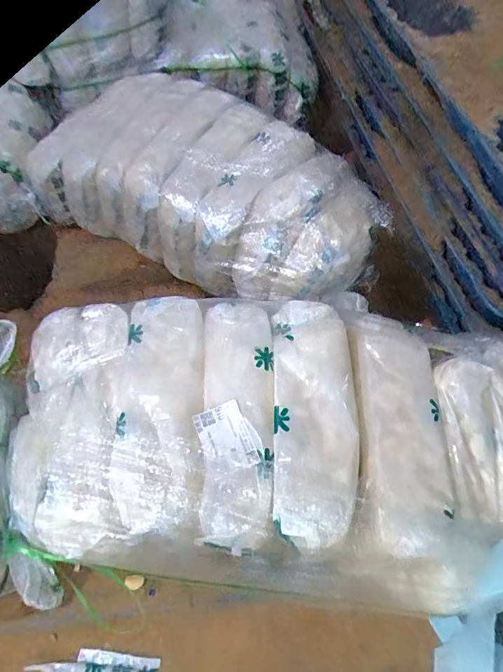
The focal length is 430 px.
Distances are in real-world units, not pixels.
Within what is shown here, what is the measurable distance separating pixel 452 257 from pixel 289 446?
1.558 ft

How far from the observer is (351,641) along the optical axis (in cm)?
62.3

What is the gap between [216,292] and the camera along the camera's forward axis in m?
0.74

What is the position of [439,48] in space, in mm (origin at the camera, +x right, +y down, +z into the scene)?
(293, -448, 666)

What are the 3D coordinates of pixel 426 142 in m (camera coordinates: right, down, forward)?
(0.297, -0.330, 0.727)

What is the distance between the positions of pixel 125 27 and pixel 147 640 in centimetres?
100.6

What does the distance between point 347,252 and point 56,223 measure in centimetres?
56.6

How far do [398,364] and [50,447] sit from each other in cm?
38.6

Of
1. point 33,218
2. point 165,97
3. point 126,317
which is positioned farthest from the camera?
point 33,218

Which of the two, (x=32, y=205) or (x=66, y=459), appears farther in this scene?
(x=32, y=205)

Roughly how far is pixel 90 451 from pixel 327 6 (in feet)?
3.60

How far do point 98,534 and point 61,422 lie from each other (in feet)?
0.40

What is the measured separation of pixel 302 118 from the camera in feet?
3.30

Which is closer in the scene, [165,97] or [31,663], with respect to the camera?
[31,663]

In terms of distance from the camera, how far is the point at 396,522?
1.310 ft

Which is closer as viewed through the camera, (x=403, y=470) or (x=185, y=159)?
(x=403, y=470)

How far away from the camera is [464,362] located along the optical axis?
0.49m

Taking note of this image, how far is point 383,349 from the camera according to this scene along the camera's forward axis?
48.8cm

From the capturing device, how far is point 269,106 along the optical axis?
0.95m

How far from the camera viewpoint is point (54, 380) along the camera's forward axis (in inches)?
19.31

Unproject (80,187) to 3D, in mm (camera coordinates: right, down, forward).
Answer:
(-291, -252, 726)

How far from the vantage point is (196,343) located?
1.608 feet

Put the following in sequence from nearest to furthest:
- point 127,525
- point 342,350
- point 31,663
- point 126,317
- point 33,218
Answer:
point 127,525 → point 342,350 → point 126,317 → point 31,663 → point 33,218
